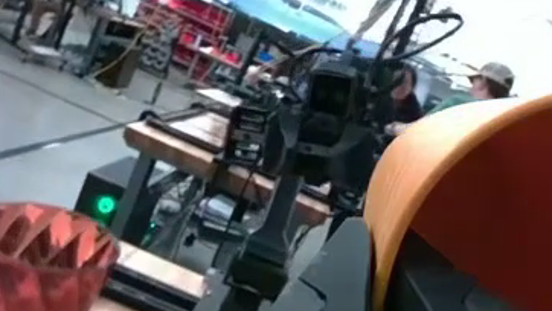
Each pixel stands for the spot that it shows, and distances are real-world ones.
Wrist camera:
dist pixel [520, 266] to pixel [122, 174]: 2.33 meters
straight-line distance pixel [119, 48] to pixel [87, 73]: 0.46 meters
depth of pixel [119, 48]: 5.77 meters
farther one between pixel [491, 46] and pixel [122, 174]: Pixel [491, 46]
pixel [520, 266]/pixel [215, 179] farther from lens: Pixel [215, 179]
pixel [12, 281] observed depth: 0.31 meters
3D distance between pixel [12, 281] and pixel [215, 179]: 1.49 meters
